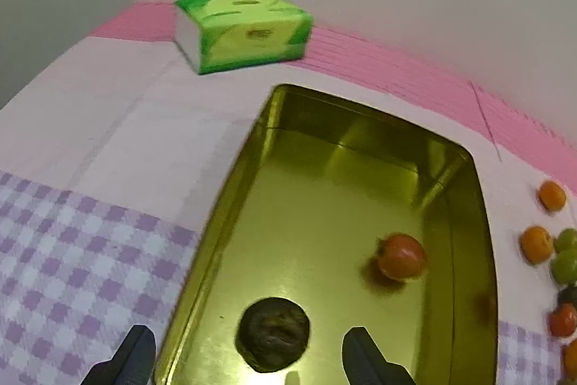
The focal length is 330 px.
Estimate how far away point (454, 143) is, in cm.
22.2
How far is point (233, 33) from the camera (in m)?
0.284
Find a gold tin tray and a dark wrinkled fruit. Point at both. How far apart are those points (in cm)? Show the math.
Gold tin tray: at (327, 175), depth ≈ 25.1 cm
Dark wrinkled fruit: at (273, 329), depth ≈ 16.2 cm
Gap across the image ≈ 10.8 cm
Depth gap = 25.1 - 16.2 = 8.9 cm
Total distance = √(gap across the image² + depth gap²) = √(10.8² + 8.9²) = 14.0 cm
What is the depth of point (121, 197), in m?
0.226
